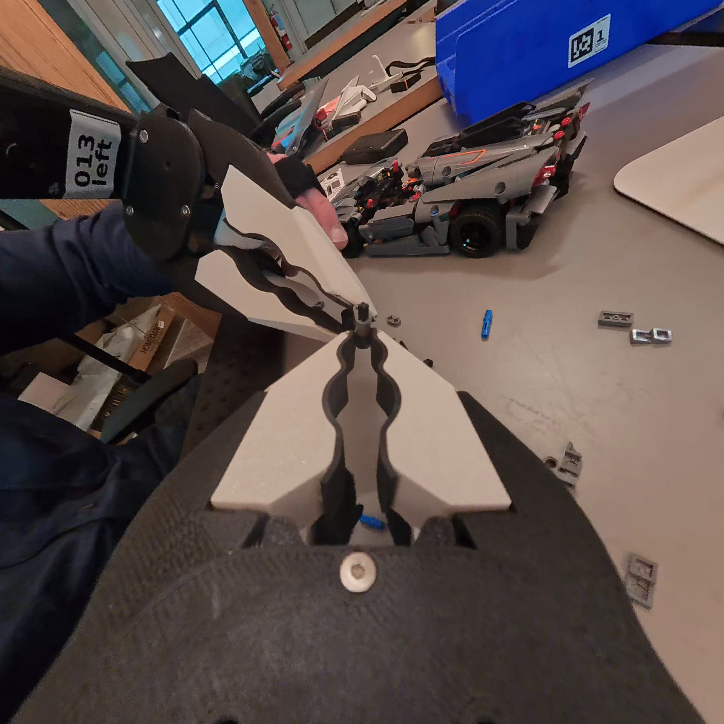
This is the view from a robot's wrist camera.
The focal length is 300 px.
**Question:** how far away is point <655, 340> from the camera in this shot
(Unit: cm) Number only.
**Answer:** 17

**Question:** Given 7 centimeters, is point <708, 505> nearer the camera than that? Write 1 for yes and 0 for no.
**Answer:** 0

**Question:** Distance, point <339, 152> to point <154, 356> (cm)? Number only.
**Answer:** 218

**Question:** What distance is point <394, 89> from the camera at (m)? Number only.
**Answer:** 0.61

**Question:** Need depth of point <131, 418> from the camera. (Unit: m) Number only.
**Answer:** 0.58

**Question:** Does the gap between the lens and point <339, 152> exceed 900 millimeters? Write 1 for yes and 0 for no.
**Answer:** 0

